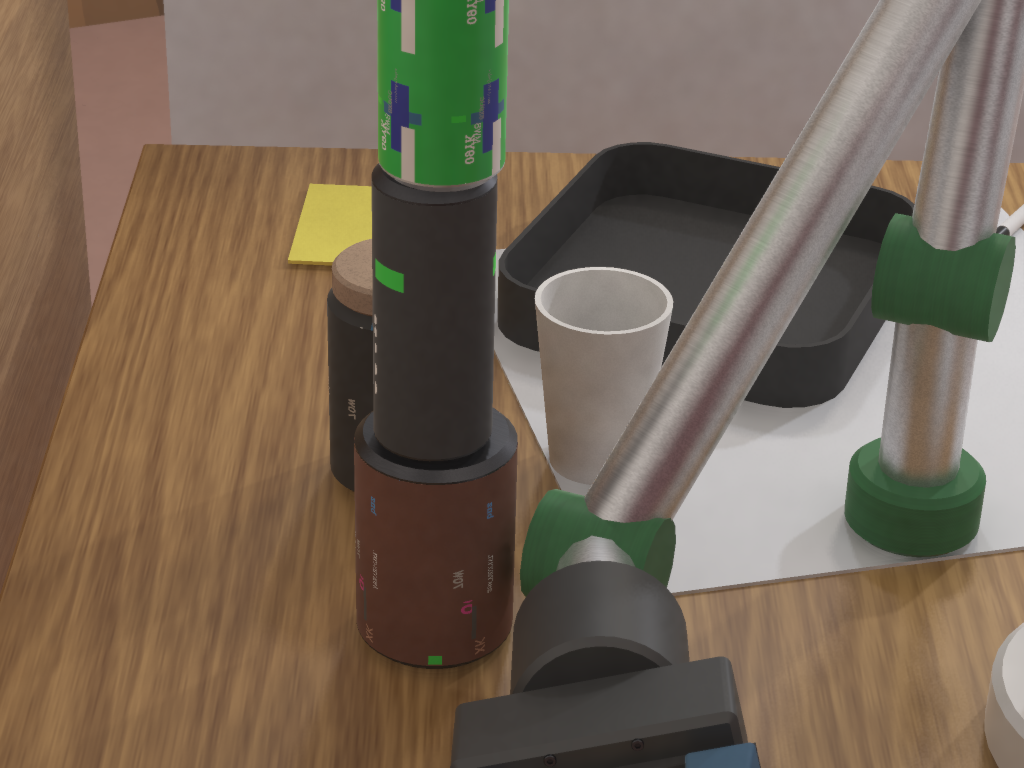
### How far is the can seen at 435,550 from where the picture was taken?
104.4 centimeters

### How much distance separates the camera from the cup seen at 597,362?
116.7 centimeters

### Depth to the spot at 404,606, please.
106.3 centimeters

### How long would a straight line from the cup seen at 597,362 to the spot at 381,238 be?
21.5 centimeters

### Which lies at a shorter distance from the camera: the spot at 692,418 or the spot at 778,137?
the spot at 692,418

### What is the depth value of the spot at 389,473?
103.1 centimeters

